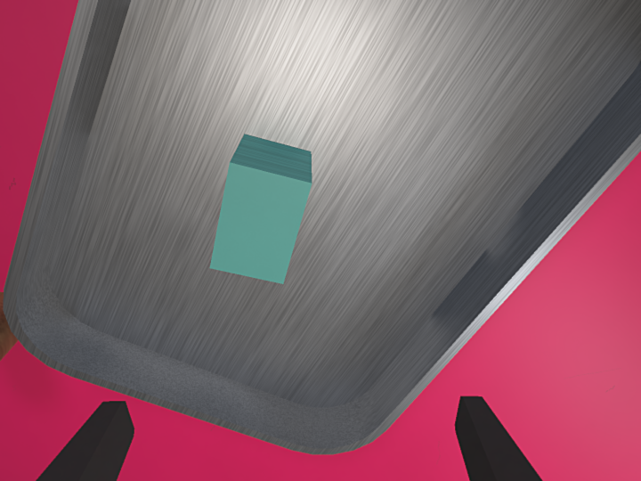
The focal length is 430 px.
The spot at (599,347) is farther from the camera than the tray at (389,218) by 4.9 centimetres.
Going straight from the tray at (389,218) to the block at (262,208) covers 7.7 centimetres.
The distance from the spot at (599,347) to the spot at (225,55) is 27.3 centimetres.
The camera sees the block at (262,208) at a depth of 17.0 centimetres.
